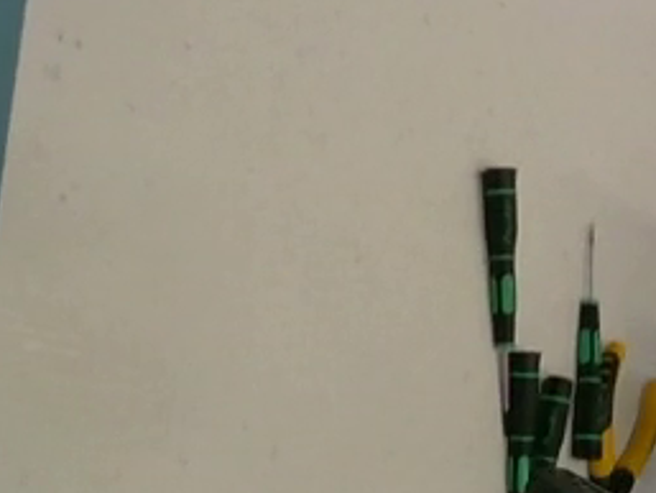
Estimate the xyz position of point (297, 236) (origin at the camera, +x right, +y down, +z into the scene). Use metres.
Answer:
(-0.014, -0.004, 0.445)

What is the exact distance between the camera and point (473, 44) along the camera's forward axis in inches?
22.00

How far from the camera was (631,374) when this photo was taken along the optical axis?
65.7 cm

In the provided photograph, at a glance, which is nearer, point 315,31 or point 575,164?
point 315,31

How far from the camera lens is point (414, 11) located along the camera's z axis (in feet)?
1.72

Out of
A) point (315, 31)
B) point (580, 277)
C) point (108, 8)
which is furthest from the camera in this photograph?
point (580, 277)

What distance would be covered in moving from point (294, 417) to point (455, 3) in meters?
0.25

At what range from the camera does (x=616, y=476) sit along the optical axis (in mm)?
619

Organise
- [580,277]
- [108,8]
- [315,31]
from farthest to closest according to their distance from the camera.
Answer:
[580,277] → [315,31] → [108,8]

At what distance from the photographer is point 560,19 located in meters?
0.63

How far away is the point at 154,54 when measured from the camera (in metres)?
0.40

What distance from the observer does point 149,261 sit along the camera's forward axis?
386 millimetres

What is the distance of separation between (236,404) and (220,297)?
4.5cm

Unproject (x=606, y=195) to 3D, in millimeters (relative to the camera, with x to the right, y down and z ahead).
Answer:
(174, -30, 650)

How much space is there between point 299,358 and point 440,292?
10.7cm

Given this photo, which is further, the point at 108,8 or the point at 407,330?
the point at 407,330

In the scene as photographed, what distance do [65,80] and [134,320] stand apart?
91mm

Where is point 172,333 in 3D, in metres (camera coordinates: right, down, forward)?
(-0.061, 0.034, 0.389)

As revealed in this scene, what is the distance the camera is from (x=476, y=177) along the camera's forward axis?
0.55 m

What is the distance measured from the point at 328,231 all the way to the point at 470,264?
11.1cm

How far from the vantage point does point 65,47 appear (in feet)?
1.21
